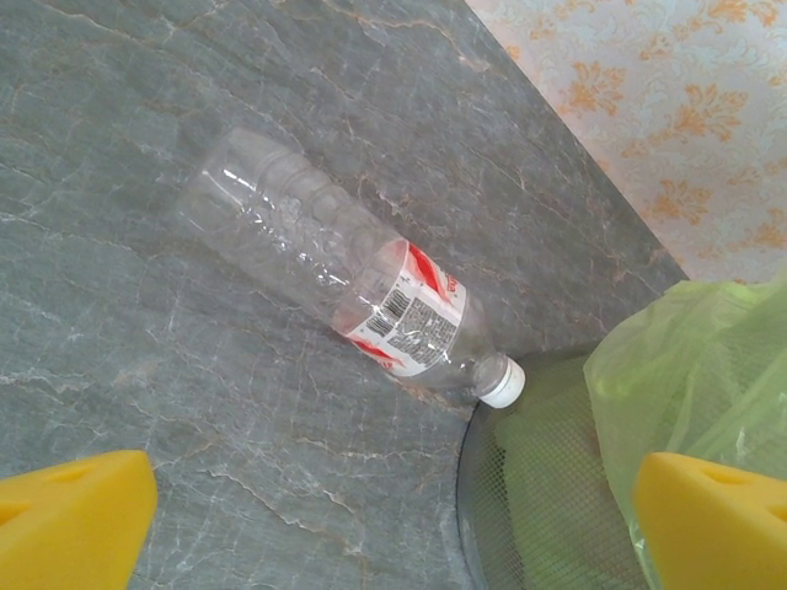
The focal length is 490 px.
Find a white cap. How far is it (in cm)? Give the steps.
Pixel: (509, 387)
Opposite edges: (493, 407), (520, 368)
Apparent size = √((520 − 493)² + (407 − 368)²) = 47 px
Real size ≈ 3.0 cm
Depth = focal length × real size / apparent size = 490 × 3.0 / 47 = 31.3 cm
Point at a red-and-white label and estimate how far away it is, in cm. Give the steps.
Pixel: (408, 334)
Opposite edges: (380, 364), (445, 273)
Apparent size = √((445 − 380)² + (364 − 273)²) = 112 px
Real size ≈ 6.3 cm
Depth = focal length × real size / apparent size = 490 × 6.3 / 112 = 27.6 cm
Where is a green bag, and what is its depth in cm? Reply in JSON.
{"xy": [686, 380], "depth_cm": 20.7}
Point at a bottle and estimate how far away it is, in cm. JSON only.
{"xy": [258, 203], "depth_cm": 22.5}
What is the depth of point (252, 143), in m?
0.230
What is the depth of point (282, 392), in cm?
27.4
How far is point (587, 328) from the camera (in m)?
0.420
